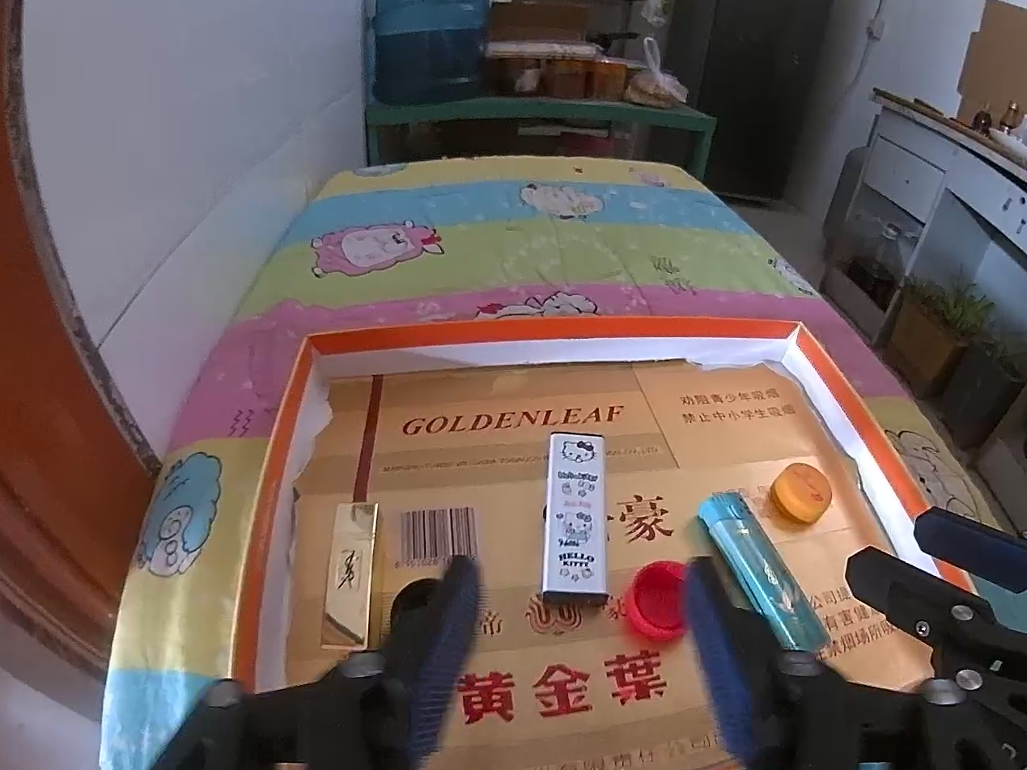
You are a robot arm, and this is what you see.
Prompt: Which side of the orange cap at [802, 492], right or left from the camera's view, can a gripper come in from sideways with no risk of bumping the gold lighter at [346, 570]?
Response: Right.

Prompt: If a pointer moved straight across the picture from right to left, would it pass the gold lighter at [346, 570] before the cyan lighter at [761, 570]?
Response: No.

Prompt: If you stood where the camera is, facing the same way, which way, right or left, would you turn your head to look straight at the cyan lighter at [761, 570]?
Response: Right.

